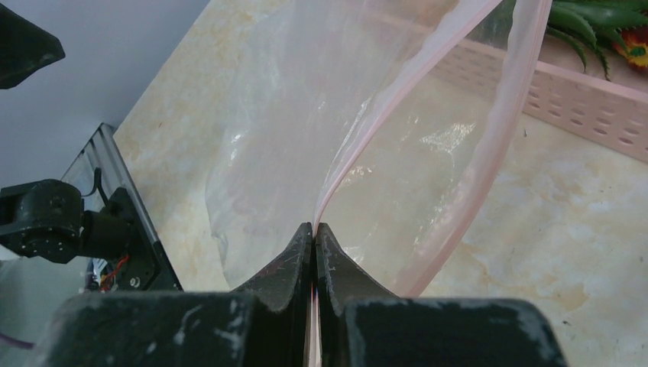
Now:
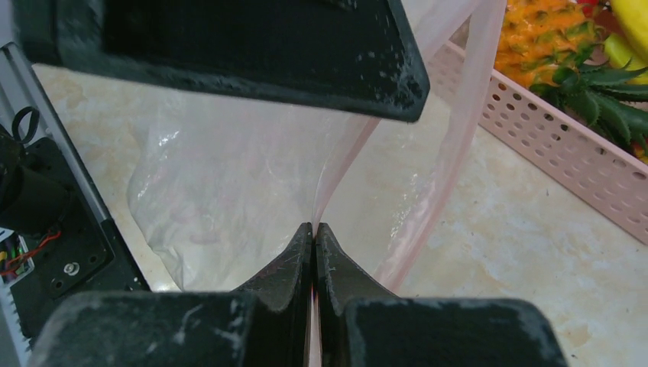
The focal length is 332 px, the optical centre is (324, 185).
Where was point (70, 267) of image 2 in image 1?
[133, 280]
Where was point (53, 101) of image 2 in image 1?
[124, 158]
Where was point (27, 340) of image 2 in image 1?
hidden
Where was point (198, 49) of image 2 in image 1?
moved
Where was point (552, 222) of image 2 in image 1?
[533, 167]
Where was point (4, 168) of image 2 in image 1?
[74, 215]
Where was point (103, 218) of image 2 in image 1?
[154, 240]
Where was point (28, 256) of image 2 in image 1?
[112, 275]
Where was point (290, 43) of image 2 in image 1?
moved
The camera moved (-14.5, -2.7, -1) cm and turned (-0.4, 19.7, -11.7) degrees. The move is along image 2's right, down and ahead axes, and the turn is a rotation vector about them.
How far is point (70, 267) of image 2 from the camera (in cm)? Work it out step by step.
Same point in image 1: (133, 280)
Lens distortion: small
With the camera's turn undone = (133, 280) rotated by (0.4, -19.7, 11.7) degrees = (-89, 241)
Shift in x = -89 - 70 = -159 px
Pixels from centre = -89 - 324 = -413 px
Depth = (focal length × move right - pixels from centre × move ahead) / shift = (332 × (-14.5) - (-413) × (-1)) / (-159) = (-4814 - 413) / (-159) = -5227 / (-159) = 32.9 cm
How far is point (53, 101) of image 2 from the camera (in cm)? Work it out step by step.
Same point in image 1: (124, 158)
Lens distortion: small
With the camera's turn undone = (124, 158) rotated by (0.4, -19.7, 11.7) degrees = (-67, 78)
Shift in x = -67 - 53 = -120 px
Pixels from centre = -67 - 324 = -391 px
Depth = (focal length × move right - pixels from centre × move ahead) / shift = (332 × (-14.5) - (-391) × (-1)) / (-120) = (-4814 - 391) / (-120) = -5205 / (-120) = 43.4 cm
